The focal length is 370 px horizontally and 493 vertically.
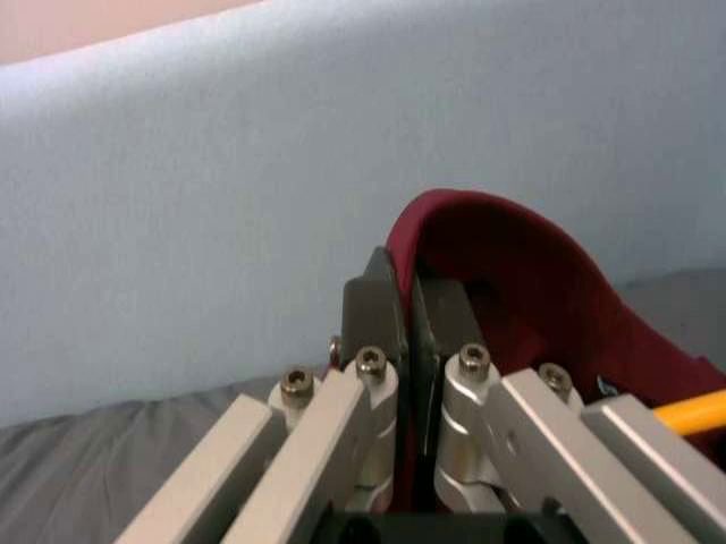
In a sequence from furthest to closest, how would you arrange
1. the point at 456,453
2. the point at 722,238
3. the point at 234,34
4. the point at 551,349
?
the point at 722,238
the point at 234,34
the point at 551,349
the point at 456,453

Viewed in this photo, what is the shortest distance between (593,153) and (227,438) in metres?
0.574

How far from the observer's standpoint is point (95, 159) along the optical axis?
45.2cm

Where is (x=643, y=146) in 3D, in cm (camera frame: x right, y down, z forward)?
(39.4, -13.2, 50.5)

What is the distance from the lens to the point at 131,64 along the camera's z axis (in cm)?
43.4

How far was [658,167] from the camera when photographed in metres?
0.519

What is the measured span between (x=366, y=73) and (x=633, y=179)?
0.400 m

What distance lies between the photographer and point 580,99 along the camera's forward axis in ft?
1.559

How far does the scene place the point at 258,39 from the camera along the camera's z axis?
42.8 centimetres

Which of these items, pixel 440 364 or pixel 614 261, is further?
pixel 614 261

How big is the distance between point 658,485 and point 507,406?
0.025 meters

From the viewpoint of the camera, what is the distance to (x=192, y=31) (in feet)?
1.434

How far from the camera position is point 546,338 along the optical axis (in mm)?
193

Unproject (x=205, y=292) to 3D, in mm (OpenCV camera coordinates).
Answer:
(-221, 20, 531)

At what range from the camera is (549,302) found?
0.610 ft

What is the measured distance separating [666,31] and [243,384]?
0.679 metres

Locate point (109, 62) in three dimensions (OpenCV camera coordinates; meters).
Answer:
(-0.298, -0.189, 0.437)

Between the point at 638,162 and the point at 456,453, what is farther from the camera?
the point at 638,162

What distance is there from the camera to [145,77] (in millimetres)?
431

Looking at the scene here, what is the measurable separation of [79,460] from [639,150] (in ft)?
2.710

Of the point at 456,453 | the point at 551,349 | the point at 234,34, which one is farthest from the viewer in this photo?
the point at 234,34

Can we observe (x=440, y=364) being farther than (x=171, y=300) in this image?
No

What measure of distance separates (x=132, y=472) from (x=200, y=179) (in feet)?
0.950
